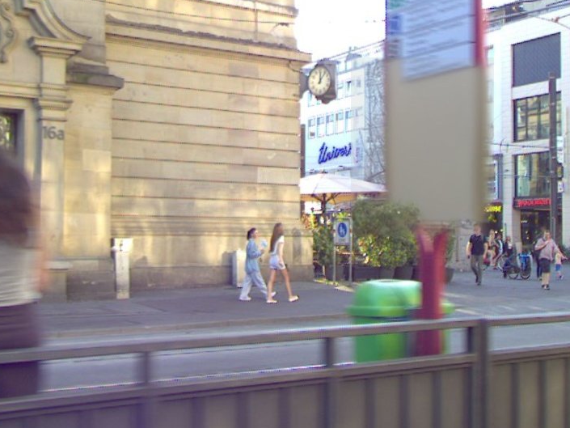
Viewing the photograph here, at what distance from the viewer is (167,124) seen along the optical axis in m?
20.4

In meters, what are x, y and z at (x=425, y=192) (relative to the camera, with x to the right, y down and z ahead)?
(0.55, -0.08, 3.21)

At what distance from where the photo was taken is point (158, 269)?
65.3ft

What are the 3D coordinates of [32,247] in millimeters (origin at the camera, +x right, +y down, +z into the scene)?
(-747, 94, 2304)

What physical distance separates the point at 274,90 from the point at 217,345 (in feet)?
42.2

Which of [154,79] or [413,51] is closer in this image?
[413,51]

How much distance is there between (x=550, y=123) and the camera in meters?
57.4

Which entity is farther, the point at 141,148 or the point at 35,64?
the point at 141,148

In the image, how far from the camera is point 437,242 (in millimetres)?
3164

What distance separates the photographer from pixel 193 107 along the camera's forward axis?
20.9 m

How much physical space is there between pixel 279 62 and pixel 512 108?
48933mm

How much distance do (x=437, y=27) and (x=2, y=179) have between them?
1.83 m

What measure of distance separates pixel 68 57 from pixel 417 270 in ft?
51.0

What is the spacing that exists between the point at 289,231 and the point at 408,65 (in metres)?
19.0

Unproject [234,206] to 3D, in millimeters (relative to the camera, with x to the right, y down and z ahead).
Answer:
(-1383, -200, 21550)

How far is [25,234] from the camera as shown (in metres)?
2.25

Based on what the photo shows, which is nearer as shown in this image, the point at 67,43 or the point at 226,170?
the point at 67,43

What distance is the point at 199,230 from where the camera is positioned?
67.6 feet

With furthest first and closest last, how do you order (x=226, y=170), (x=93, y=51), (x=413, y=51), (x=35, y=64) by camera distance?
(x=226, y=170), (x=93, y=51), (x=35, y=64), (x=413, y=51)

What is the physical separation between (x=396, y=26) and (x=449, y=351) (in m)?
7.60

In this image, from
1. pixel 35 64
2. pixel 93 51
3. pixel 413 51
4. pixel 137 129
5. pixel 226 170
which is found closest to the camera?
pixel 413 51

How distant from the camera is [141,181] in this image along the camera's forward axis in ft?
65.5

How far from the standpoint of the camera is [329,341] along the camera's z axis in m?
11.1
